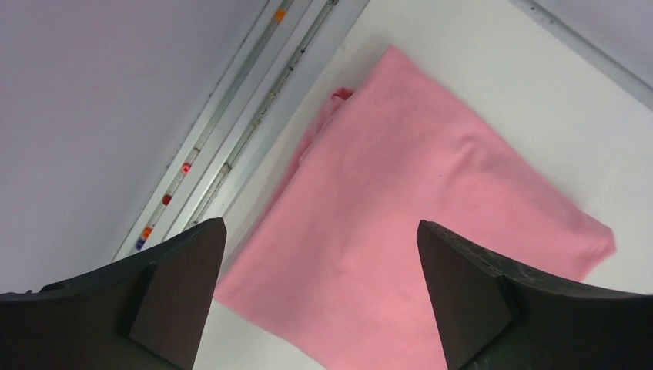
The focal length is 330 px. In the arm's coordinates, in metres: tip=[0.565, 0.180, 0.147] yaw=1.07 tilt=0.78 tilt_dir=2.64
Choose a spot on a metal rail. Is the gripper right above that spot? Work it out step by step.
Metal rail: at (232, 147)
Going straight down, the gripper lands at: (322, 193)
Offset right in the picture ≈ -0.075 m
Offset up in the picture ≈ 0.037 m
Picture right, in the arm's axes = (cos(yaw), sin(yaw)) = (cos(1.07), sin(1.07)) = (0.480, 0.877)
Picture up, in the arm's axes = (-sin(yaw), cos(yaw)) = (-0.877, 0.480)
Move = offset right × picture right + offset up × picture up = -0.075 × (0.480, 0.877) + 0.037 × (-0.877, 0.480) = (-0.068, -0.048) m
Target = tip + move = (0.565, 0.180) + (-0.068, -0.048) = (0.497, 0.132) m
Distance to move = √((-0.068)² + (-0.048)²) = 0.083 m
Lined up (within 0.02 m)? 0.083 ≥ 0.02, so no
